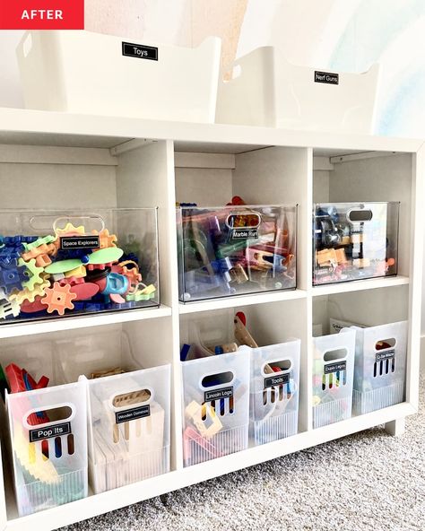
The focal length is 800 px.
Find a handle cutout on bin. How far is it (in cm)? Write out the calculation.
Pixel: (48, 415)
Edges: (24, 421), (72, 411)
Span in pixels = sqrt((72 - 24)**2 + (421 - 411)**2) = 49 px
Physical span ~ 9.0 cm
Depth = focal length * physical span / span in pixels = 800 * 9.0 / 49 = 146.9 cm
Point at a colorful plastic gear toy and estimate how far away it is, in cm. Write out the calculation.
Pixel: (58, 299)
Edges: (43, 303), (75, 293)
Span in pixels = sqrt((75 - 43)**2 + (303 - 293)**2) = 34 px
Physical span ~ 5.7 cm
Depth = focal length * physical span / span in pixels = 800 * 5.7 / 34 = 134.1 cm
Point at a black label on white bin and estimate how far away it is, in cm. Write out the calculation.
Pixel: (49, 431)
Edges: (30, 436), (70, 427)
Span in pixels = sqrt((70 - 30)**2 + (436 - 427)**2) = 41 px
Physical span ~ 6.9 cm
Depth = focal length * physical span / span in pixels = 800 * 6.9 / 41 = 134.6 cm
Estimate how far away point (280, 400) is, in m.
1.567
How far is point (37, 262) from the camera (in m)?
1.322
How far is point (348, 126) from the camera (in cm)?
160.1
